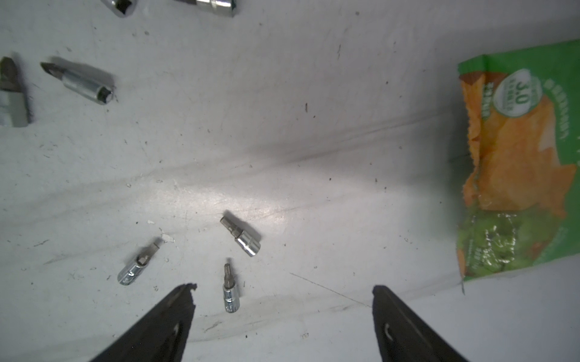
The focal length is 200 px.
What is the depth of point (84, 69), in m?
0.11
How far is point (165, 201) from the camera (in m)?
0.14
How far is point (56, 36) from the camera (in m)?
0.10
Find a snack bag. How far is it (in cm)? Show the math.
Location: (520, 228)
Edges: (518, 50), (518, 268)
Size in pixels = 268 - 50 = 218 px
Actual size ~ 11.2 cm
Distance from the camera = focal length * actual size / size in pixels = 200 * 11.2 / 218 = 10.3 cm
